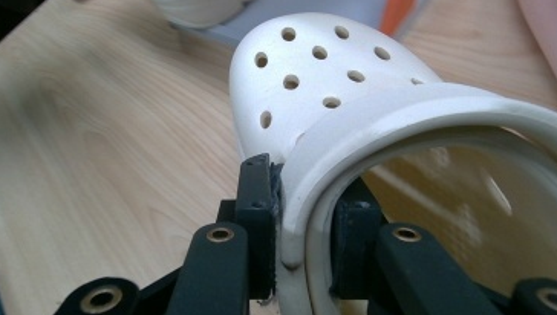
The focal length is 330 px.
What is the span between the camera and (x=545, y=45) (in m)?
0.186

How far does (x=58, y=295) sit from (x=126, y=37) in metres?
0.267

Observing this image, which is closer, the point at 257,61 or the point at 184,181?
the point at 257,61

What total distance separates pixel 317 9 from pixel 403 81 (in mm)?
173

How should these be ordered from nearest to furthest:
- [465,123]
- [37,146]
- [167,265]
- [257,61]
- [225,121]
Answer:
[465,123]
[257,61]
[167,265]
[225,121]
[37,146]

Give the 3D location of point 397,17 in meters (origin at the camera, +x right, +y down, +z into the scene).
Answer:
(0.075, -0.089, 0.214)

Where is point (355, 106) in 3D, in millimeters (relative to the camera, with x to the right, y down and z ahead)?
(20, -13, 88)

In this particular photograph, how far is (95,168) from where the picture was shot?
0.897ft

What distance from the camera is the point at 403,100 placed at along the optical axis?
0.079 metres

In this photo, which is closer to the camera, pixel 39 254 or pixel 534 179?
pixel 534 179

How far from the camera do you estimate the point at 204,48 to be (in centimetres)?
30.4

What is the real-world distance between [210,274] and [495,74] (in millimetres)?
210

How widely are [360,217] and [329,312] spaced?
0.026 meters

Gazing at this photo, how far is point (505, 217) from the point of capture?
5.01 inches

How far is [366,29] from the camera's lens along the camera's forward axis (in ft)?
0.505

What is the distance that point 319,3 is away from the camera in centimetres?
26.5

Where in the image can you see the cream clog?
(342,97)

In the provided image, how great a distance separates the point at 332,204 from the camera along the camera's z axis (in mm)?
81
